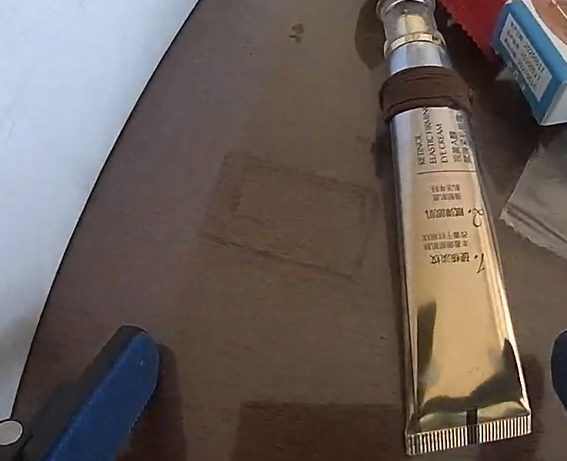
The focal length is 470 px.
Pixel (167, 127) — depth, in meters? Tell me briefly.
The distance between the lens and pixel (167, 127) is 0.154 m.

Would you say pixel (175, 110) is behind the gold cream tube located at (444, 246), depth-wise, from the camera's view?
yes

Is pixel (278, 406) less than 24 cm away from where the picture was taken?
yes

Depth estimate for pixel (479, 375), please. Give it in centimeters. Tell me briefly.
The range from the camera to pixel (479, 375) is 10.4 cm.

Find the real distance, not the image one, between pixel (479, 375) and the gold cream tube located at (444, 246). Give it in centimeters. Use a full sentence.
The actual distance between pixel (479, 375) and the gold cream tube located at (444, 246) is close to 3.4 cm.

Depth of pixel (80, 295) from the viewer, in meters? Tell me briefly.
The depth of pixel (80, 295) is 0.131 m.

